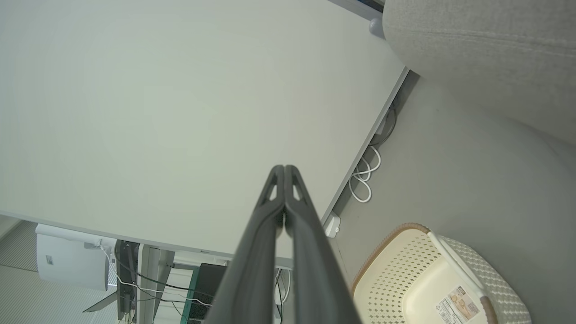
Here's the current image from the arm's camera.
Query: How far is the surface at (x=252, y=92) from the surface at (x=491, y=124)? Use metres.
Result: 0.583
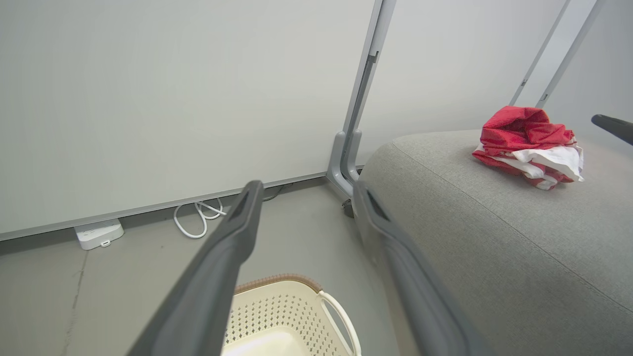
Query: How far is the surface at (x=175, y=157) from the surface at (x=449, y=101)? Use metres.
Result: 1.066
